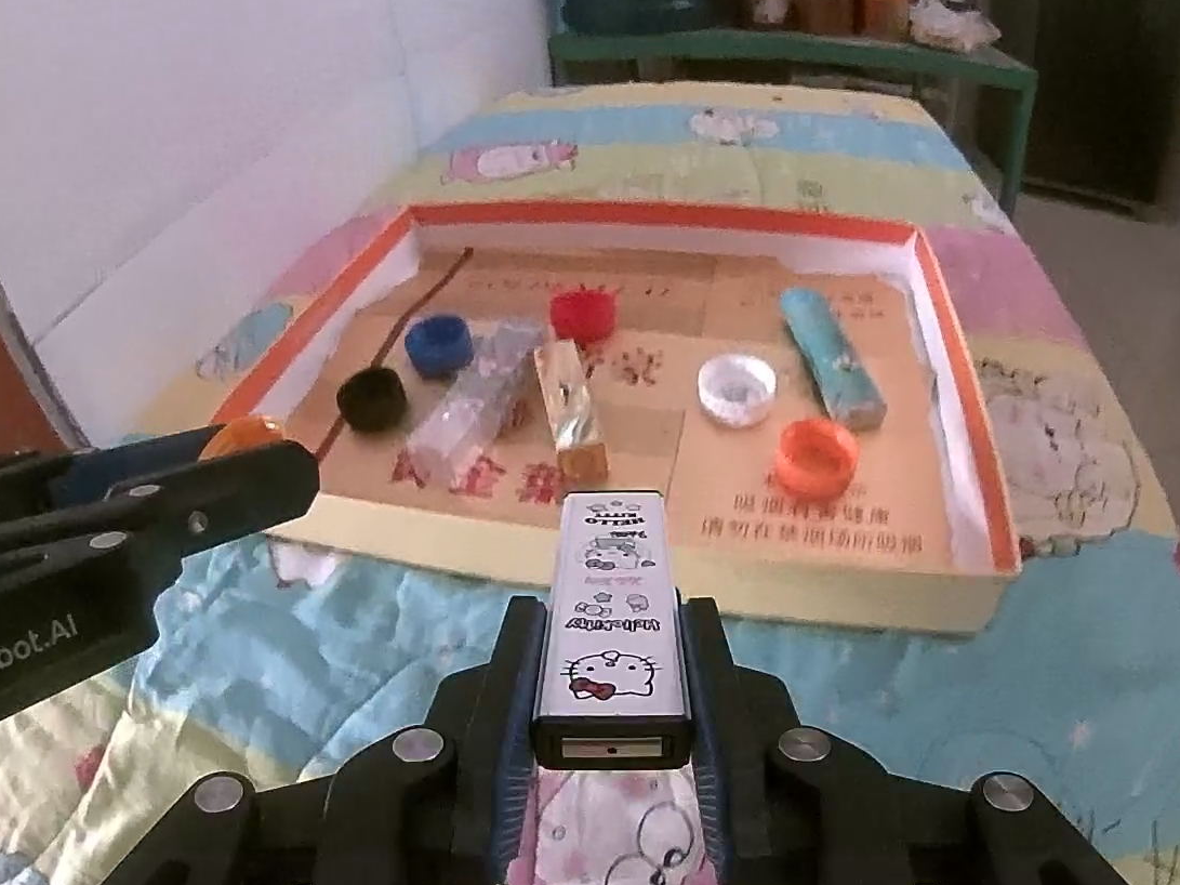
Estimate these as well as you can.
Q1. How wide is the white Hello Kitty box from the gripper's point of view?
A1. 2 centimeters

